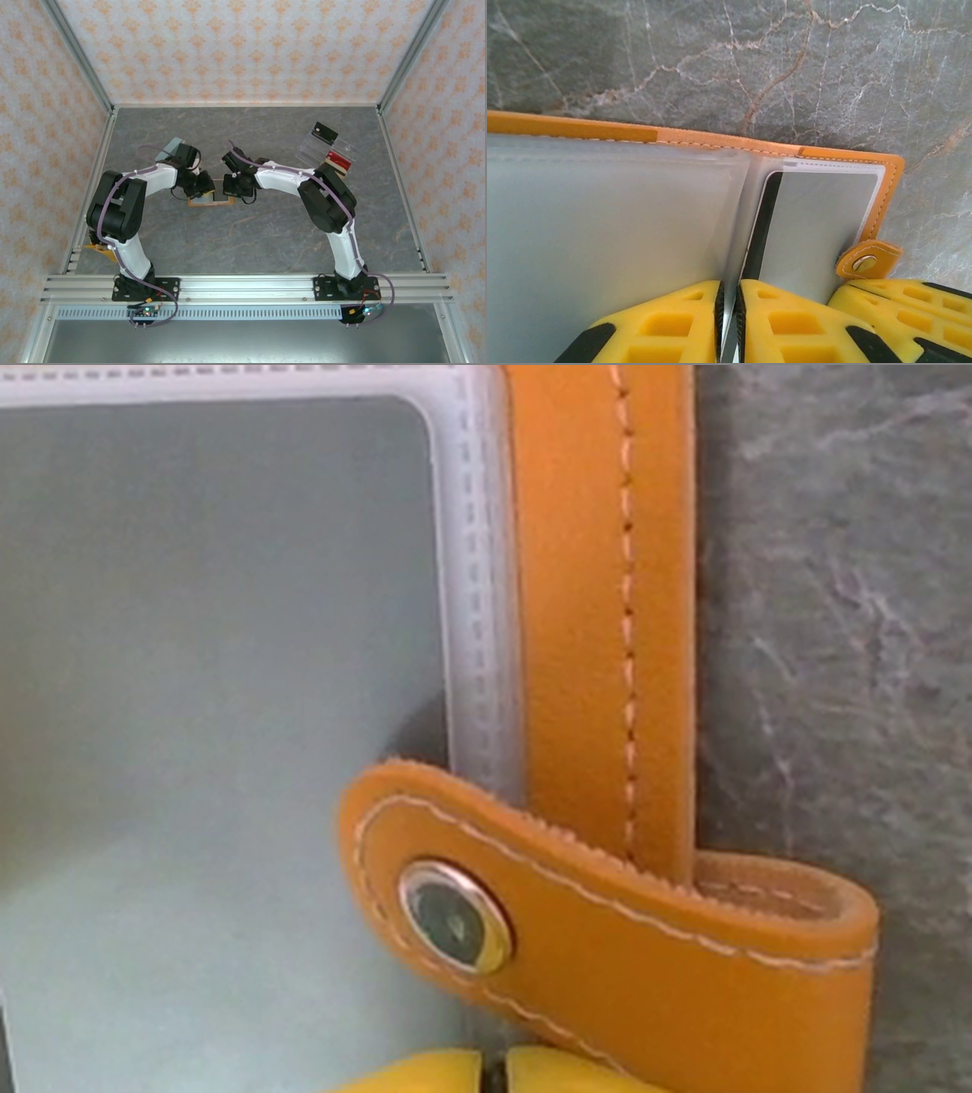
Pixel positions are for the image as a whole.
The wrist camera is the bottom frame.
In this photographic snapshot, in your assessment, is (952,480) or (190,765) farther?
(190,765)

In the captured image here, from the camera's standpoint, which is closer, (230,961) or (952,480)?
(952,480)

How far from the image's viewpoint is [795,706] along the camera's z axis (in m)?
0.082

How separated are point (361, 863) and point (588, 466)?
0.107 feet

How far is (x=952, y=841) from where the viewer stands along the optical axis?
0.080 metres

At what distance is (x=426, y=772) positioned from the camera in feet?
0.264

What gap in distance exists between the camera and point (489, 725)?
8.5cm

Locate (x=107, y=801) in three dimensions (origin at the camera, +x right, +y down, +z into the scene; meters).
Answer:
(-0.033, 0.006, 0.102)

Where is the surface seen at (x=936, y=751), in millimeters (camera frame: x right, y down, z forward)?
(30, 1, 79)

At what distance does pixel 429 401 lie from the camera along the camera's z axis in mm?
79

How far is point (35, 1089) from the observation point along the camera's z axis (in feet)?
0.382

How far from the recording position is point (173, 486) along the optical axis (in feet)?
0.294

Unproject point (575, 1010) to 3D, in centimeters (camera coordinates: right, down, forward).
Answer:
(0.6, 1.9, 8.3)

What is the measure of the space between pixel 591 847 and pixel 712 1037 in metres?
0.015

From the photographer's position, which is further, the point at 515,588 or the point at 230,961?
the point at 230,961

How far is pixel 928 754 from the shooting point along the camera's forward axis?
0.261 ft

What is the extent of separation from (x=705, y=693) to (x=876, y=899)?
19 mm

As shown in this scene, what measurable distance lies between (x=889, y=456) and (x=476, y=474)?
2.7 cm

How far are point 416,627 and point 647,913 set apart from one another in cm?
2.6

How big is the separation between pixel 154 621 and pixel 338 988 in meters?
0.033

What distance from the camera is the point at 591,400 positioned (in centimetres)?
7.6
